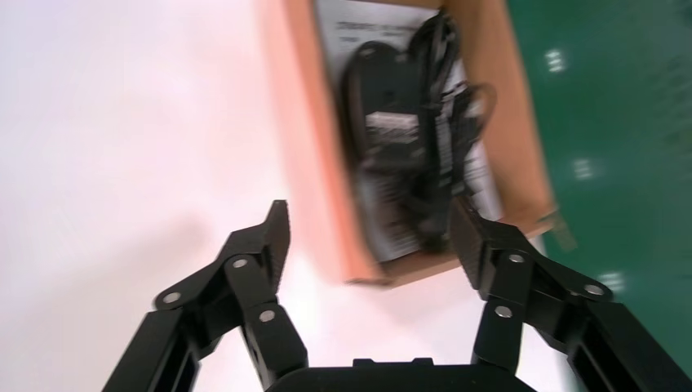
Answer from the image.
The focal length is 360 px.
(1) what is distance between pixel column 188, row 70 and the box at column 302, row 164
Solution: 11.5cm
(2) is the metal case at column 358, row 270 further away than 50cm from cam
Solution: no metal case in view
